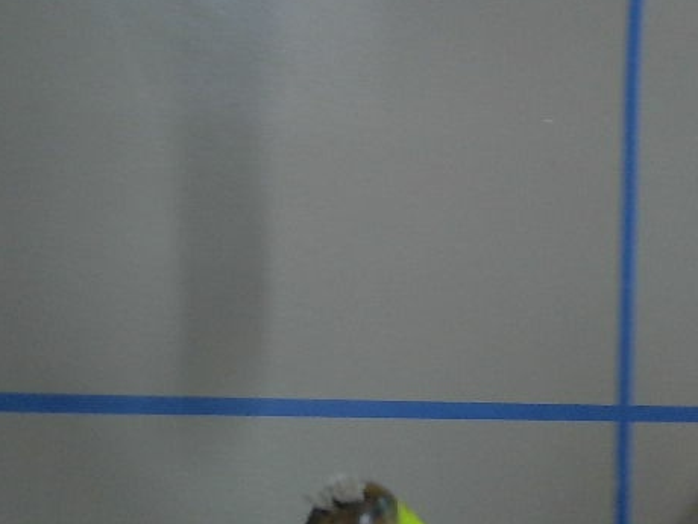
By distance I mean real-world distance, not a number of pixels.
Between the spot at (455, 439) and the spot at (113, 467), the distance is 19.4 cm.
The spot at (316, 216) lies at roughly 39.2 cm from the camera.
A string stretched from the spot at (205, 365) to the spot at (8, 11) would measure 21.1 cm.
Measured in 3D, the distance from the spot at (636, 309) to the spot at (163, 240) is 29.0 cm.
